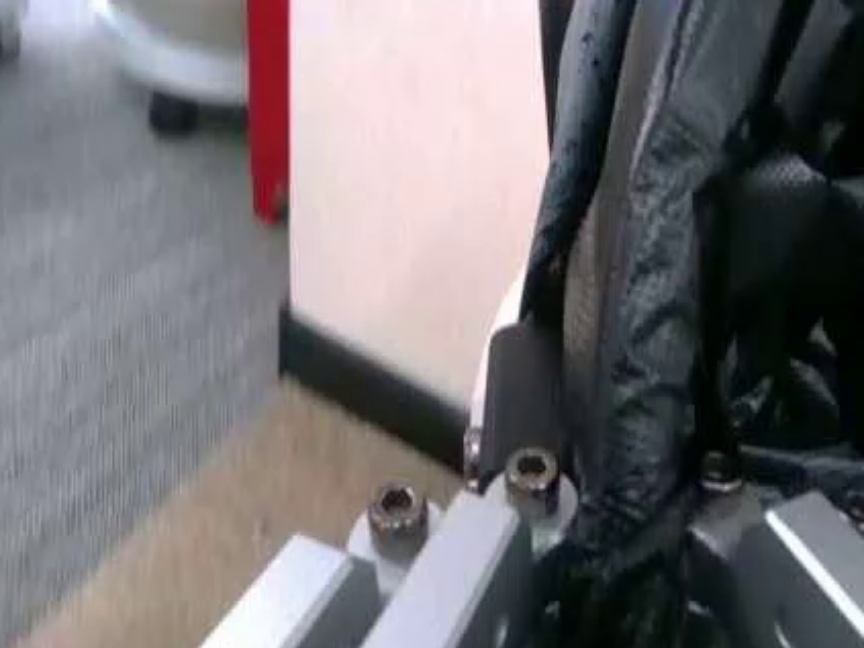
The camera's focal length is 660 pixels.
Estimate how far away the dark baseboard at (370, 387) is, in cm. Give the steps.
True span ≈ 4.9 cm
Opposite edges: (355, 414), (384, 365)
Span in pixels = sqrt((384 - 355)^2 + (414 - 365)^2) = 57 px
Distance from the camera = focal length * true span / span in pixels = 660 * 4.9 / 57 = 56.7 cm
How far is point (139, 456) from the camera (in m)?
0.522
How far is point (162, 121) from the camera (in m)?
0.853
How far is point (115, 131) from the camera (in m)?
0.826
